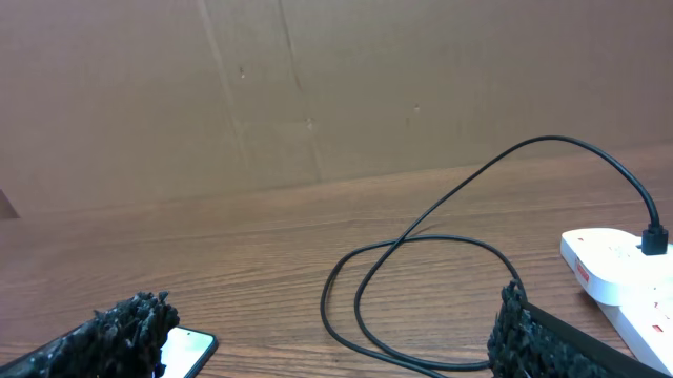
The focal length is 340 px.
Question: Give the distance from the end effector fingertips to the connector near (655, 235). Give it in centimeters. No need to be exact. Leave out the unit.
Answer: 28

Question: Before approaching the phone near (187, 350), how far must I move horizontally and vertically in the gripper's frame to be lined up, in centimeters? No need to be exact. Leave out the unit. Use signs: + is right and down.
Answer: (-14, 21)

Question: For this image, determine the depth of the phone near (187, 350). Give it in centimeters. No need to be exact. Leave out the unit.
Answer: 33

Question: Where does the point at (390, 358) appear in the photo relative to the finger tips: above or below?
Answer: below

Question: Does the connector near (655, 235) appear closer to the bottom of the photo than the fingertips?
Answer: no

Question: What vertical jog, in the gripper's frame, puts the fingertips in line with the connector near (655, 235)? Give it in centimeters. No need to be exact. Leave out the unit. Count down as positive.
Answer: 6

